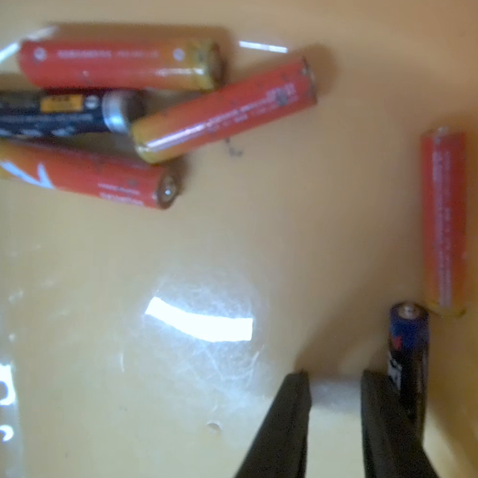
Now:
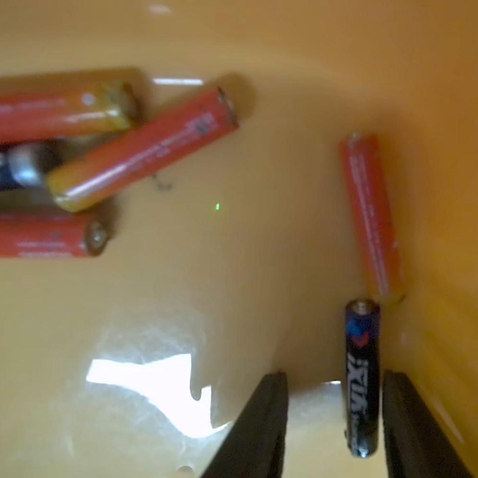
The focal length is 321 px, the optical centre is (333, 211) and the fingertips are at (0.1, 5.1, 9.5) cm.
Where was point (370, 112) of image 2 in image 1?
[463, 105]
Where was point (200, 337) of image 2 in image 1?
[246, 306]
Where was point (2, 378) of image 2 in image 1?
[72, 301]
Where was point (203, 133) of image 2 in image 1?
[282, 104]
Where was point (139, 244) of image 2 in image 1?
[205, 205]
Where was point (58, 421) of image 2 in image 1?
[113, 350]
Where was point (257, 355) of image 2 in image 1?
[298, 335]
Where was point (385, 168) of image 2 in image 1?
[468, 171]
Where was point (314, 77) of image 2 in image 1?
[405, 59]
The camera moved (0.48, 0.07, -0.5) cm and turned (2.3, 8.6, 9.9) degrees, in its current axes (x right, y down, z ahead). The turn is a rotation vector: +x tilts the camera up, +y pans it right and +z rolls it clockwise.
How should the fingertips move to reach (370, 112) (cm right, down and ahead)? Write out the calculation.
Match in image 1: (463, 105)
Lens distortion: small, but non-square pixels can throw off triangulation
Depth by eye ~ 8.8 cm
Right of the camera ~ 1.0 cm
Down from the camera ~ -2.5 cm
From the fingertips = (right, down, depth) - fingertips = (1.0, -2.5, 8.8) - (0.1, 5.1, 9.5) = (0.9, -7.6, -0.7) cm
Between the fingers? no
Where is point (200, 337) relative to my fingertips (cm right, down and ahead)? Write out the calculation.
Match in image 1: (246, 306)
Lens distortion: small, but non-square pixels can throw off triangulation
Depth by eye ~ 9.3 cm
Right of the camera ~ -3.9 cm
Down from the camera ~ 3.4 cm
From the fingertips = (right, down, depth) - fingertips = (-3.9, 3.4, 9.3) - (0.1, 5.1, 9.5) = (-4.0, -1.7, -0.2) cm
Between the fingers? maybe
